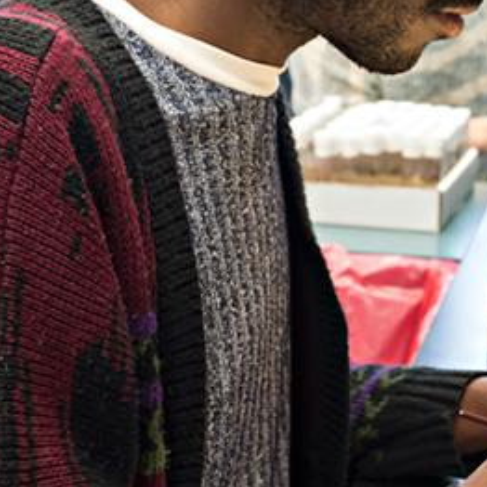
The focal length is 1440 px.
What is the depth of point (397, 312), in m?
1.720
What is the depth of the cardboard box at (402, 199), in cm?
203.9
